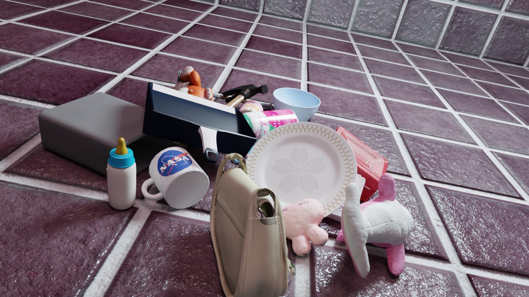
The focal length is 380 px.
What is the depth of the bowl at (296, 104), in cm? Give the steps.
Edge pixels: (273, 91), (315, 112)
Real size ~ 14.9 cm
Size in pixels = sqrt((315 - 273)**2 + (112 - 91)**2) = 47 px
Depth = focal length * real size / size in pixels = 380 * 14.9 / 47 = 120.5 cm
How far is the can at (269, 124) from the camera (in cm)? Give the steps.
Edge pixels: (252, 130), (293, 111)
Real size ~ 12.2 cm
Size in pixels = sqrt((293 - 252)**2 + (130 - 111)**2) = 45 px
Depth = focal length * real size / size in pixels = 380 * 12.2 / 45 = 103.0 cm
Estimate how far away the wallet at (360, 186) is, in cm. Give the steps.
Edge pixels: (363, 177), (334, 219)
Real size ~ 11.1 cm
Size in pixels = sqrt((363 - 334)**2 + (219 - 177)**2) = 51 px
Depth = focal length * real size / size in pixels = 380 * 11.1 / 51 = 82.7 cm
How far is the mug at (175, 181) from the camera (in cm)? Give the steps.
Edge pixels: (148, 167), (208, 189)
Real size ~ 12.6 cm
Size in pixels = sqrt((208 - 148)**2 + (189 - 167)**2) = 64 px
Depth = focal length * real size / size in pixels = 380 * 12.6 / 64 = 74.8 cm
